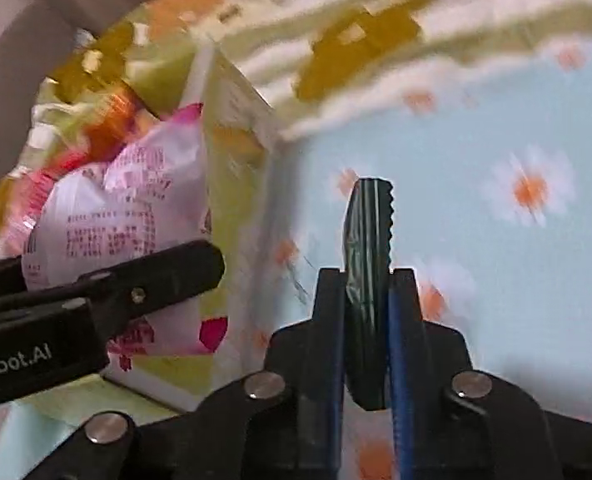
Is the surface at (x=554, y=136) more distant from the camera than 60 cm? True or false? False
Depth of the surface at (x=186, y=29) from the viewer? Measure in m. 1.238 m
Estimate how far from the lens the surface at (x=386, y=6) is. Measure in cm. 81.3 cm
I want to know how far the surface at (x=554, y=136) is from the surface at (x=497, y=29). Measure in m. 0.423 m
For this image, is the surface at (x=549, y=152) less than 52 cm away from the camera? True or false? True
